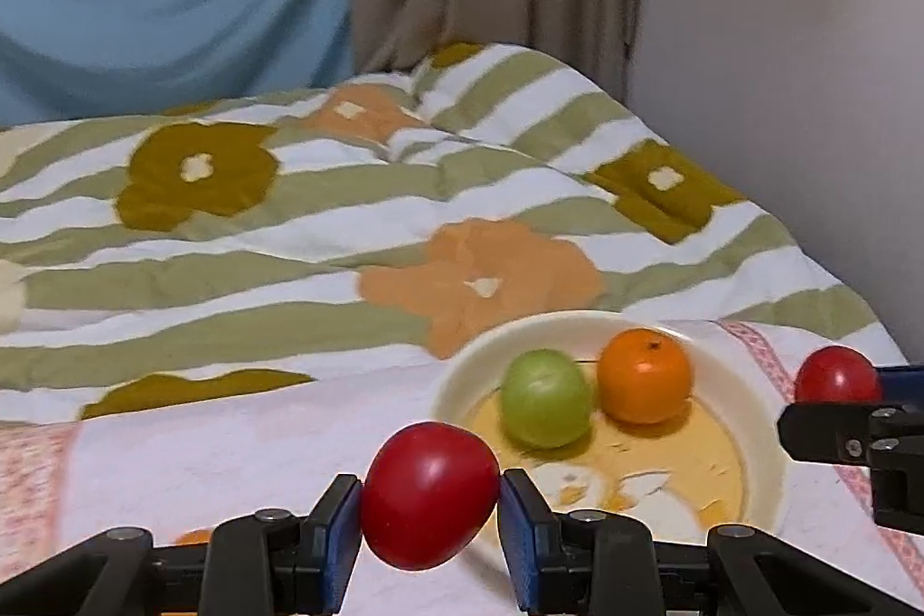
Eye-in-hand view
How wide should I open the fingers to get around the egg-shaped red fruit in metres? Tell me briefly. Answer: 0.028 m
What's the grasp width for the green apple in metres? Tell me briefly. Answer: 0.051 m
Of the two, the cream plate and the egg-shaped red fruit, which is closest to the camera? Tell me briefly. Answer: The egg-shaped red fruit is nearer.
